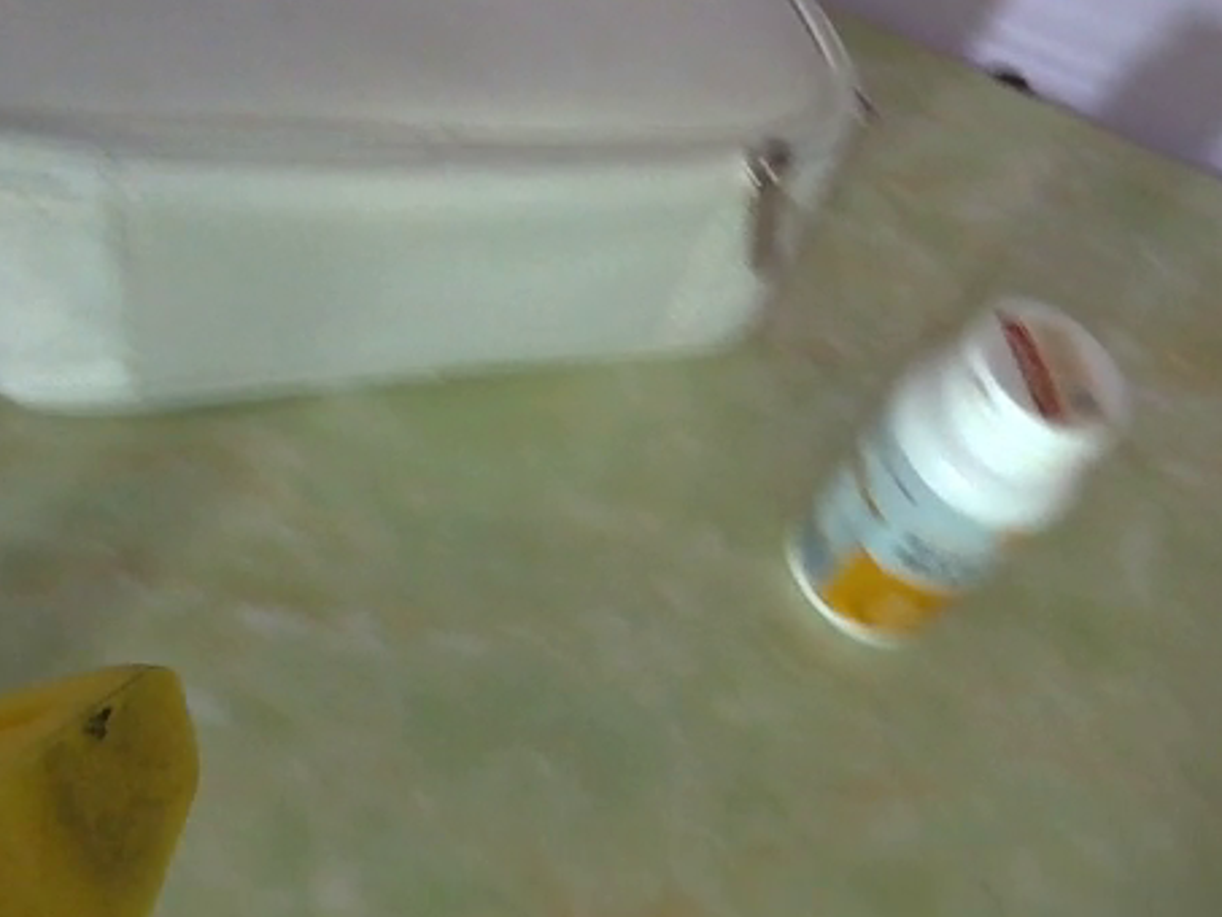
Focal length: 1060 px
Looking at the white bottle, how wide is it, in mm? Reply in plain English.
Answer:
roughly 47 millimeters
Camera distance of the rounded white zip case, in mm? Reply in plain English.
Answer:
The rounded white zip case sits about 241 millimeters away.
